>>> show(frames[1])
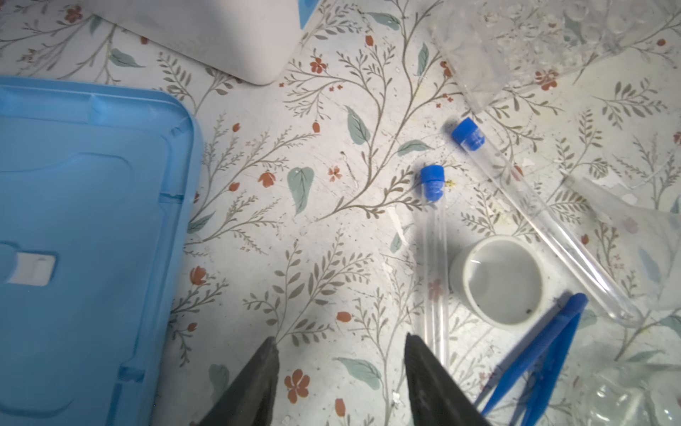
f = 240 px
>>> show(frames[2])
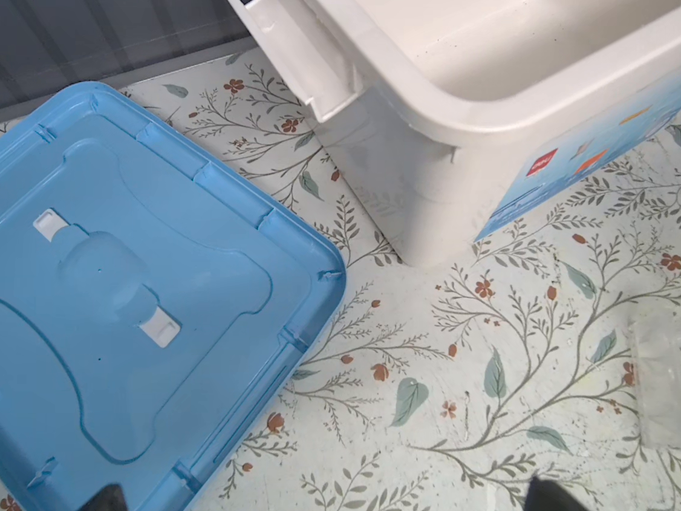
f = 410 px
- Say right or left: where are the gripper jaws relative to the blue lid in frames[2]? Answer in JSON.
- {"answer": "right"}
